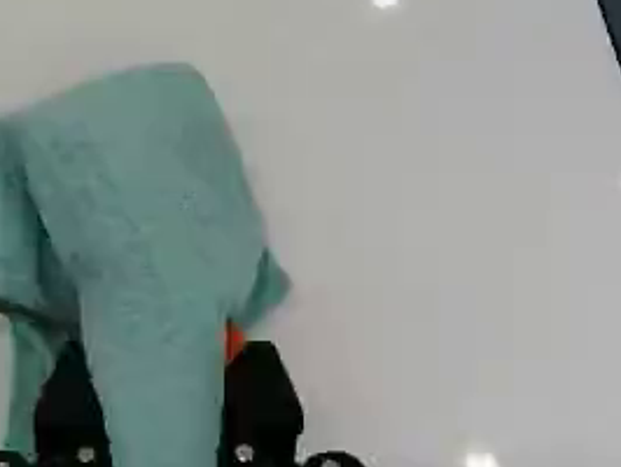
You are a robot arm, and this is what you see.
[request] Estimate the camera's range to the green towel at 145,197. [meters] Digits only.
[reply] 0.166
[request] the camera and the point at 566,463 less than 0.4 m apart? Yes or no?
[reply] yes
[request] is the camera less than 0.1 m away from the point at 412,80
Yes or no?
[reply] no
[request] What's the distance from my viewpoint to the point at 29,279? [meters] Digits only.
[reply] 0.166
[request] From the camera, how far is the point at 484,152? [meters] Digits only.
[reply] 0.247
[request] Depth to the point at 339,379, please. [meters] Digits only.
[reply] 0.208
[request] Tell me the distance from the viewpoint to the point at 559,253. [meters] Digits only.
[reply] 0.245
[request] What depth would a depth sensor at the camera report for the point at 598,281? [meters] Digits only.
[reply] 0.247
